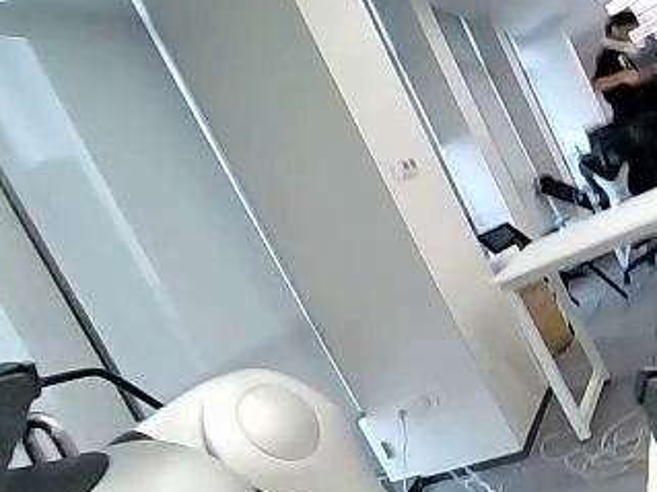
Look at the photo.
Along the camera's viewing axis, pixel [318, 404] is 31.4 cm out.
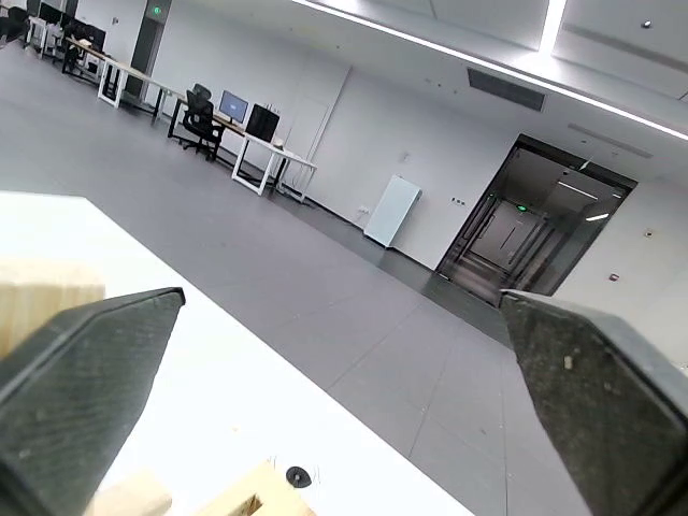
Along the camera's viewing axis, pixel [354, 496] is 36.7 cm out.
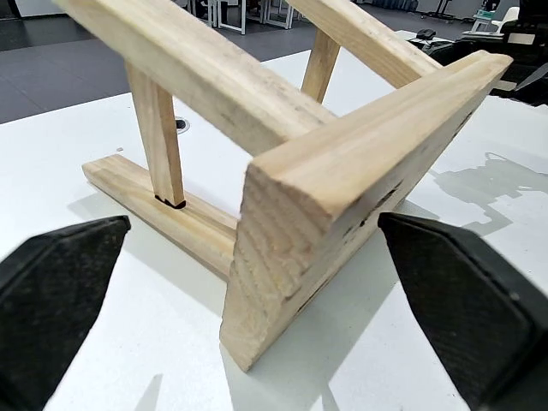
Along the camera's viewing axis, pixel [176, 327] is 16.0 cm out.
